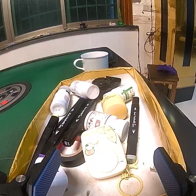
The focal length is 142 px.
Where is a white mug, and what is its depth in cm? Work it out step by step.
Position in the image: (94, 61)
Opposite edges: (73, 63), (108, 59)
Apparent span = √((108 - 73)² + (63 - 59)²) = 35 px
Physical span ≈ 10.2 cm
Distance from the camera = focal length · physical span / apparent span = 142 · 10.2 / 35 = 41.4 cm
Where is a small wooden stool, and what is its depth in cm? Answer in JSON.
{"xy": [162, 76], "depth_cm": 111.3}
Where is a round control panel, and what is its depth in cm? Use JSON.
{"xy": [1, 100], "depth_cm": 35.7}
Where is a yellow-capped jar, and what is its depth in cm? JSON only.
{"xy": [114, 105], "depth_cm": 21.6}
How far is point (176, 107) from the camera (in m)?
0.27
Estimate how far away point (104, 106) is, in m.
0.22
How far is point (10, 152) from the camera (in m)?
0.20
